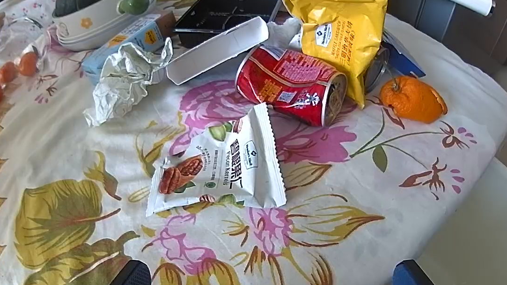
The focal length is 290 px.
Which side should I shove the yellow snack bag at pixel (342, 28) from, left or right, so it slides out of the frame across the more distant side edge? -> right
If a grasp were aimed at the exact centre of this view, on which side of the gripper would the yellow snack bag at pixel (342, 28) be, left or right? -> right
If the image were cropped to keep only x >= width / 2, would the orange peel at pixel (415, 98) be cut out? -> no
